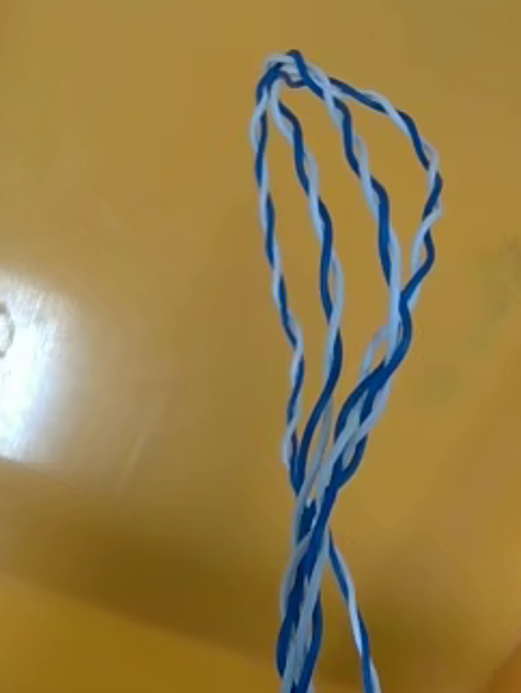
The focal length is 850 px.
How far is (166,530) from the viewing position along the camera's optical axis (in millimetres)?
250

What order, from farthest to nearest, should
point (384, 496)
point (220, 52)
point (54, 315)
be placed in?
point (384, 496), point (54, 315), point (220, 52)

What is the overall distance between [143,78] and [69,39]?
1.8 cm

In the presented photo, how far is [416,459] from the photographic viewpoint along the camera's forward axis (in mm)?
239

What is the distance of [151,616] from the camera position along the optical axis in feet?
0.862

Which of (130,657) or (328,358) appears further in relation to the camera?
(130,657)

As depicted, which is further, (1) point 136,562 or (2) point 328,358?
(1) point 136,562

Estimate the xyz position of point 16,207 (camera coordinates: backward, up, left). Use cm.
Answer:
(-21.1, 3.4, 6.0)

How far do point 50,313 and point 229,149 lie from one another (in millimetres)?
63

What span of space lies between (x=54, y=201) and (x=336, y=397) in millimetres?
89

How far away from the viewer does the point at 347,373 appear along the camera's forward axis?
228mm

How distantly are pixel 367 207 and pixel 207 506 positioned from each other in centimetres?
9.8

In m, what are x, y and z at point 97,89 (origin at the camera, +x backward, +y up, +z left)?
(-0.199, 0.060, 0.038)

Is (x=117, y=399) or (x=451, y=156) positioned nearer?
(x=451, y=156)

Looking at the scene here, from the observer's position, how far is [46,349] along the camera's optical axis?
0.227m

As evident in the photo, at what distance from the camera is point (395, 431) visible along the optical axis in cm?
23.5

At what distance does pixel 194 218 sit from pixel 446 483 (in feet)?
0.341

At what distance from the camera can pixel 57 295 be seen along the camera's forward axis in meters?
0.220

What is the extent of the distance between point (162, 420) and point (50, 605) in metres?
0.071

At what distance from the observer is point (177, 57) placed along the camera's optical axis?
7.72 inches

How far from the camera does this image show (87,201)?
0.210m

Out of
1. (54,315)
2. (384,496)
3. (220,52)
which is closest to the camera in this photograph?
(220,52)

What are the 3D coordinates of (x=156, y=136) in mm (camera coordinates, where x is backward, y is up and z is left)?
(-204, 50, 25)
